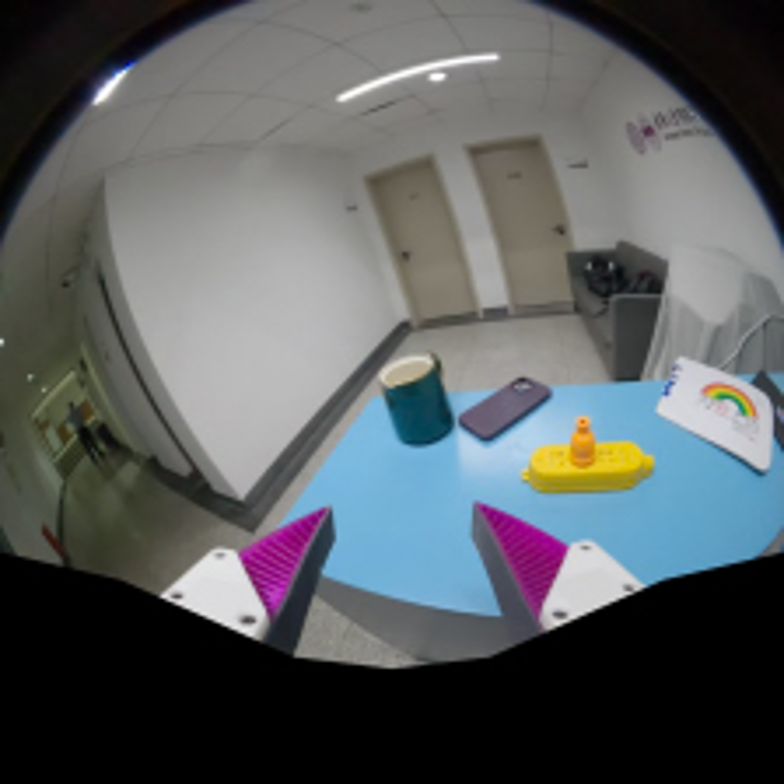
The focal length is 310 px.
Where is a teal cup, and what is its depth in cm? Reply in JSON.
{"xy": [418, 397], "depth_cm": 44.3}
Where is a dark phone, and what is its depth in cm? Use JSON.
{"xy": [505, 407], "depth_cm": 48.3}
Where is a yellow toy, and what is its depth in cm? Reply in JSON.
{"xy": [586, 456], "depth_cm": 29.4}
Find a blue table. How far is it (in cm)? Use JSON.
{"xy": [421, 526], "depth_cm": 34.8}
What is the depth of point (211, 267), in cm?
159.5
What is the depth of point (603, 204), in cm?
223.5
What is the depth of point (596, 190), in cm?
218.2
